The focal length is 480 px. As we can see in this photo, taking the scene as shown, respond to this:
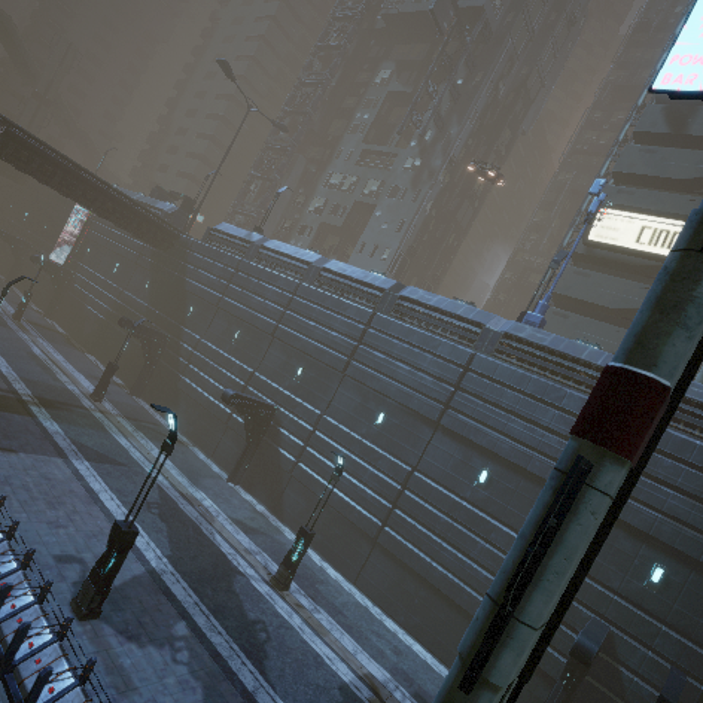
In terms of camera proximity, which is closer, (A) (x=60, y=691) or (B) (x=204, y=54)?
(A) (x=60, y=691)

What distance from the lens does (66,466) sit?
18478 millimetres

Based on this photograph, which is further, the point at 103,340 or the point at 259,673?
the point at 103,340

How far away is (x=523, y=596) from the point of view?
6.11 metres

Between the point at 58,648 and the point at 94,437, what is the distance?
1511cm

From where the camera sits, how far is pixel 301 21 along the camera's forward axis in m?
71.6

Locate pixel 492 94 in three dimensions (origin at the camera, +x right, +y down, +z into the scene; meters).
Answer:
(13.21, -23.93, 46.79)

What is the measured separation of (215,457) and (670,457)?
22.8 m

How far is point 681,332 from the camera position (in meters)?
6.24

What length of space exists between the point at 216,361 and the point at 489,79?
35.7 m

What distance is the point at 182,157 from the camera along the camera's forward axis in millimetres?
69660

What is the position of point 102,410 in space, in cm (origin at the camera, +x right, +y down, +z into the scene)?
(-1428, 345, 2703)

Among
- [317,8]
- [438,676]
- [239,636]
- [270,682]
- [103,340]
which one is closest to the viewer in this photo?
[270,682]

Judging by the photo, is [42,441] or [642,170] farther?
[642,170]

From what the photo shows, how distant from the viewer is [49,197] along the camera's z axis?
5347 cm

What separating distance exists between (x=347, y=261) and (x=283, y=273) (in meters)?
21.6

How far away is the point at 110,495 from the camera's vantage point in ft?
59.2

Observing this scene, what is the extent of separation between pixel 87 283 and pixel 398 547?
37289 mm

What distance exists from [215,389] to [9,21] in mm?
64465

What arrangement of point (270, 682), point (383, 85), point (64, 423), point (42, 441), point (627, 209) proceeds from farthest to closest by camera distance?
point (383, 85) > point (627, 209) > point (64, 423) > point (42, 441) > point (270, 682)

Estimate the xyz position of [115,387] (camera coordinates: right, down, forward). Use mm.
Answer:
(-16454, 2651, 33023)

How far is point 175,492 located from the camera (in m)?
21.2

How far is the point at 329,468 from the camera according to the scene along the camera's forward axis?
922 inches
